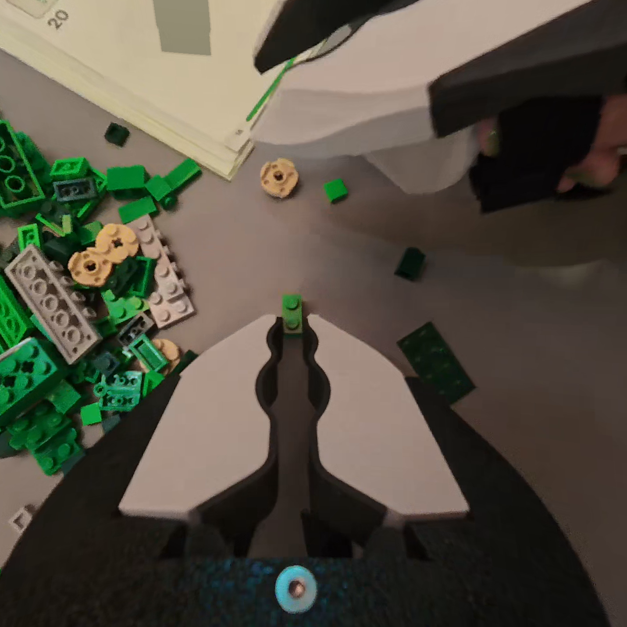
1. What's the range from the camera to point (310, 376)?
102 mm or so.
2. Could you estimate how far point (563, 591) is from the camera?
Around 52 mm.
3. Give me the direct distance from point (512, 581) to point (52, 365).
About 147 mm, straight-line.
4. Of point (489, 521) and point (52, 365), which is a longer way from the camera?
I think point (52, 365).
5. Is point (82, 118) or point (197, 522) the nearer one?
Should be point (197, 522).
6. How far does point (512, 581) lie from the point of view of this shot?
Approximately 53 mm.
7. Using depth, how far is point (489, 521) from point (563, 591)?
I'd say 12 mm.
